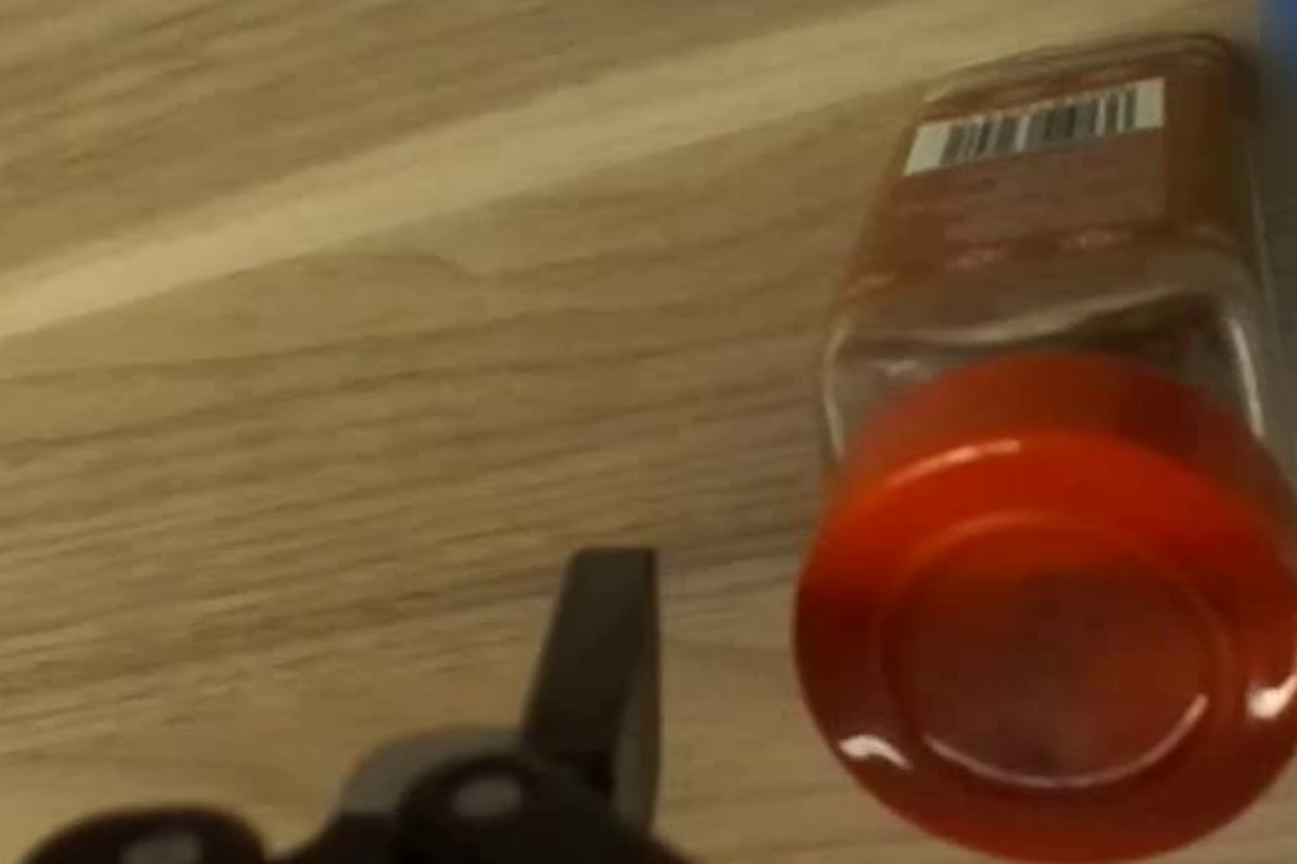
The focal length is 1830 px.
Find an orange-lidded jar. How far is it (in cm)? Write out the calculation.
Position in the image: (1059, 643)
Edges: (833, 484), (1276, 432)
Apparent size = sqrt((1276 - 833)**2 + (484 - 432)**2) = 446 px
Actual size ~ 3.8 cm
Depth = focal length * actual size / apparent size = 1830 * 3.8 / 446 = 15.6 cm
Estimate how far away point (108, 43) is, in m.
0.26
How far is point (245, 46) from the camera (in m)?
0.26
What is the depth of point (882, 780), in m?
0.16
